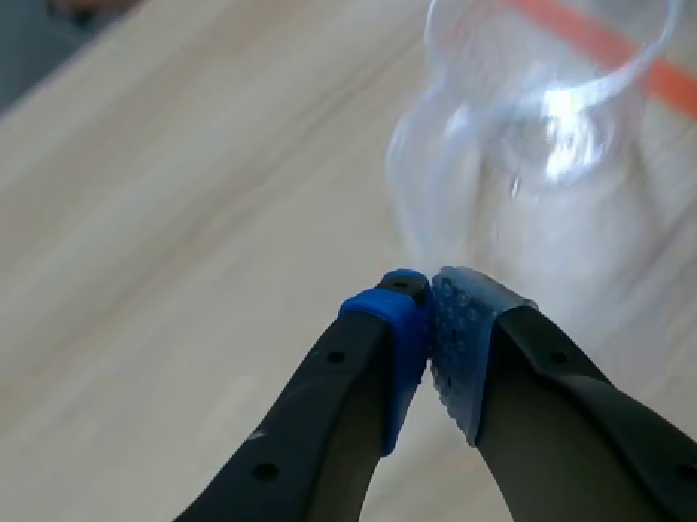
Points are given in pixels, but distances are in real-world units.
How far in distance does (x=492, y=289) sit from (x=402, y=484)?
0.567 ft

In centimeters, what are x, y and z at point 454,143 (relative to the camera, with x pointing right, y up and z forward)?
(5.7, 6.3, 31.3)

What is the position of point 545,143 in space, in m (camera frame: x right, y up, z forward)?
(0.101, 0.060, 0.293)

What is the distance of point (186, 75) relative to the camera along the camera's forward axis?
41.1cm

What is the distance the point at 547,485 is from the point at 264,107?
33.0 centimetres

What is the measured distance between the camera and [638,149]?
275 mm

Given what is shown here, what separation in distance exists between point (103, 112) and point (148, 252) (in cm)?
13.4

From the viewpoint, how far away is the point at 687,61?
0.286m

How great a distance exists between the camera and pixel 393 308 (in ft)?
0.322

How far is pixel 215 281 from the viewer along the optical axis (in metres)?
0.327

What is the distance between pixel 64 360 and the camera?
0.340m

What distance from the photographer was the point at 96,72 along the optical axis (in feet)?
1.471

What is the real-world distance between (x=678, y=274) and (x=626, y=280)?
0.022m

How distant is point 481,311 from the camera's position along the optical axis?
9.5 cm

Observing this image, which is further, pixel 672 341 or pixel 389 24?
pixel 389 24

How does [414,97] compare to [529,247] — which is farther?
[414,97]

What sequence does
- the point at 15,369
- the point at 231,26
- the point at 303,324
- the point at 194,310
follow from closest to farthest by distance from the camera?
the point at 303,324 → the point at 194,310 → the point at 15,369 → the point at 231,26

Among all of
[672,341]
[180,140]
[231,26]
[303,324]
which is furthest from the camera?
[231,26]

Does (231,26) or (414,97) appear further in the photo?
(231,26)

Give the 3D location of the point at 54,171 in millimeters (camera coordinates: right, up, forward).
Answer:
(-202, 62, 414)

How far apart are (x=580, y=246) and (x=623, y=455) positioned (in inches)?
8.69

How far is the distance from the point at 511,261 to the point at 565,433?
8.23 inches

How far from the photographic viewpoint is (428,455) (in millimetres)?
250
